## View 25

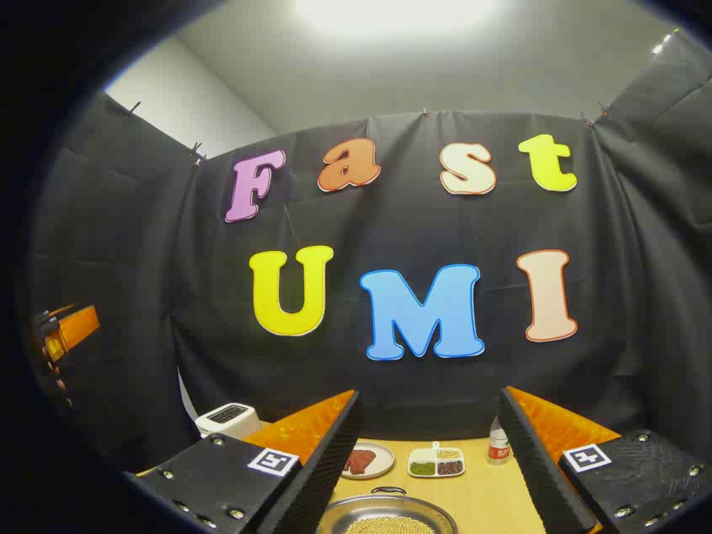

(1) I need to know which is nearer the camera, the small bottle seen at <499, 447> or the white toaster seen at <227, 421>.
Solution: the small bottle
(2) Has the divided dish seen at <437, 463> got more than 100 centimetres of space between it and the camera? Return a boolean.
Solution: false
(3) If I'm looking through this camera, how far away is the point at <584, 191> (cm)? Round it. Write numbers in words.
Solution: sixty-five centimetres
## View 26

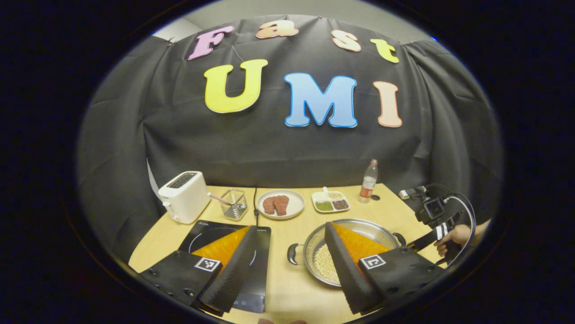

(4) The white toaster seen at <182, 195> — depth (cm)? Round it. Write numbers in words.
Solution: forty-three centimetres
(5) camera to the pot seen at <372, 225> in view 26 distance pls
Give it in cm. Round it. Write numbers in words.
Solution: thirty-seven centimetres
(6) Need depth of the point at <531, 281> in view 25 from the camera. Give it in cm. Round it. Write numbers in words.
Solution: sixty-nine centimetres
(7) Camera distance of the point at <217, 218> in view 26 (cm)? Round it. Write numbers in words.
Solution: fifty-two centimetres
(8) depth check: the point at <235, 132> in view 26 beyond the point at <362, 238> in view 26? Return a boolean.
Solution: true
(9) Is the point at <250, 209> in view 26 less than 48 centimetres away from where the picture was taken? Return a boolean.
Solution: false
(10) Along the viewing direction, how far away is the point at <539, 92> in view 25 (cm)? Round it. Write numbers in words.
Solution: one hundred forty-five centimetres
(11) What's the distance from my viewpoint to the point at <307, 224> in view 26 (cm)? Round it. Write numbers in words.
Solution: fifty centimetres
